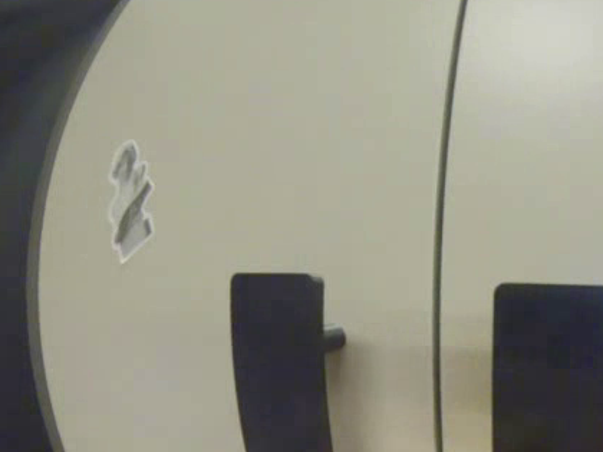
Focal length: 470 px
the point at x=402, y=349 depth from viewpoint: 0.14 m
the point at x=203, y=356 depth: 0.19 m
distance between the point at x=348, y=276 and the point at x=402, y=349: 0.03 m
